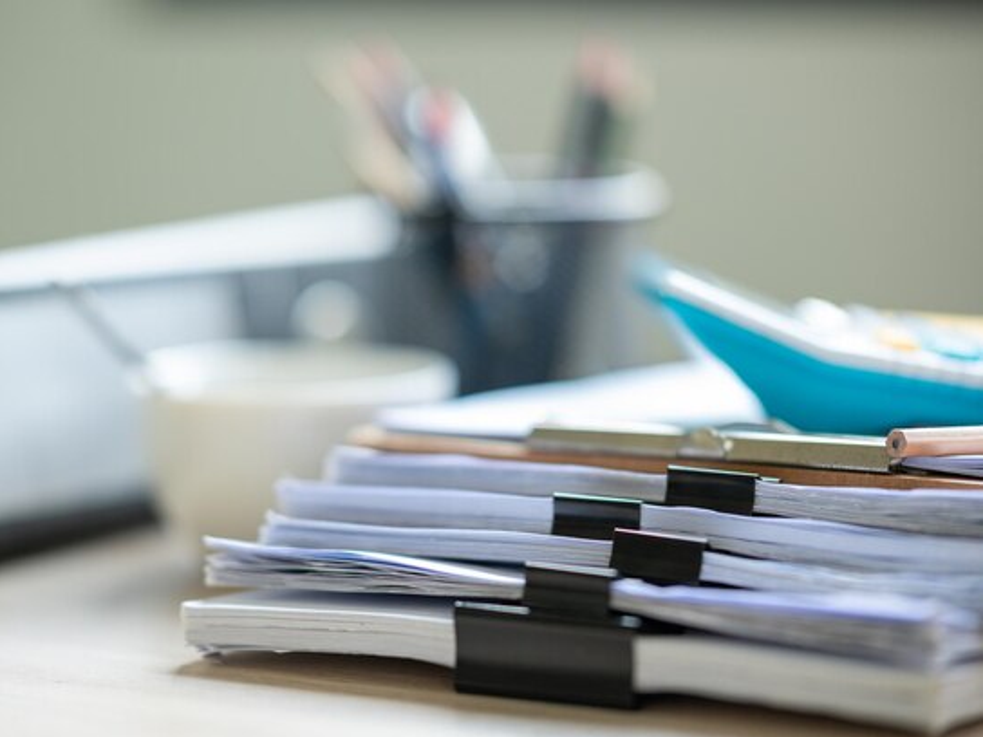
The scene depth at the black binder clip at (544, 654) is 57.3 centimeters.
The distance separating the point at (501, 365) and the black binder clip at (544, 654) is roughly 32.6 centimeters.
Going straight from the black mesh pencil holder at (524, 279) to the white coffee cup at (266, 418) covers 21.2 centimeters.
Of the white coffee cup and the black mesh pencil holder at (524, 279), the one with the larger depth is the black mesh pencil holder.
From the lens, the point at (114, 271) is about 76.5 centimeters away.
The Euclidean distance from the point at (951, 622) to the point at (114, 271) measures 31.3 centimeters.
Checking the point at (501, 365) against the point at (329, 508), the farther from the camera turns out to be the point at (501, 365).
